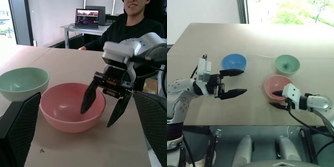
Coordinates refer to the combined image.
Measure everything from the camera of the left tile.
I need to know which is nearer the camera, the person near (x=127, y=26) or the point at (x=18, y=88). Comparing the person near (x=127, y=26) and the point at (x=18, y=88), the smaller distance from the camera belongs to the point at (x=18, y=88).
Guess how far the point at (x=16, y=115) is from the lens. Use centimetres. The estimated depth of the point at (x=16, y=115) from the camera is 6.5 cm.
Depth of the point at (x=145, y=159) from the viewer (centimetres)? The z-distance from the camera to the point at (x=145, y=159) is 23.0 cm.
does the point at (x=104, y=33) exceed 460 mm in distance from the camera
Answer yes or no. yes
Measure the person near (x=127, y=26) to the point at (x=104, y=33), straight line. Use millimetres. The person near (x=127, y=26) and the point at (x=104, y=33) sit about 205 mm from each other.
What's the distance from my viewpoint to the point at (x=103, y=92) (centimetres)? Along the camera's viewing axis, the point at (x=103, y=92) is 27.9 cm out.
